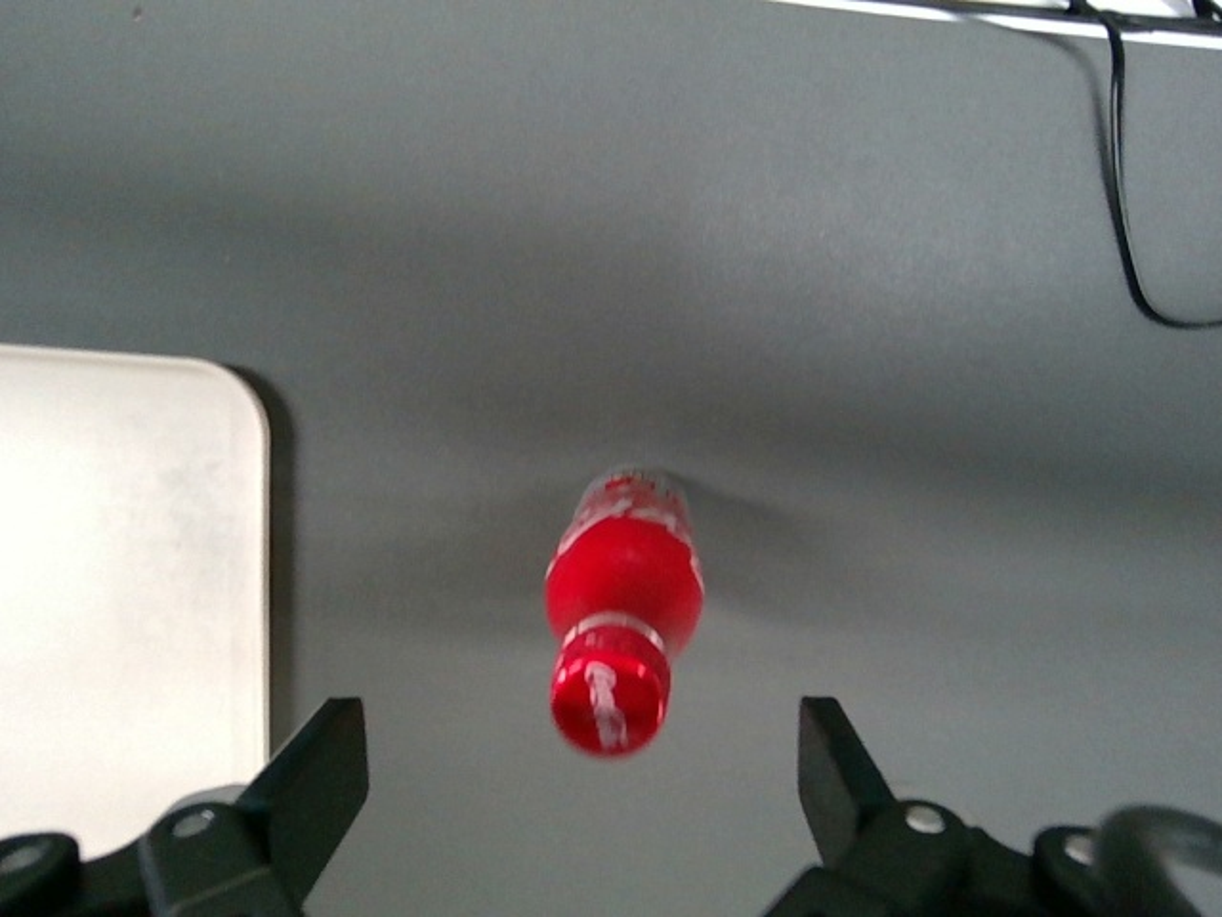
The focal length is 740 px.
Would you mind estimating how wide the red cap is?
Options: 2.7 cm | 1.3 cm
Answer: 2.7 cm
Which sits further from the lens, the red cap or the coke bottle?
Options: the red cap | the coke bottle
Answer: the coke bottle
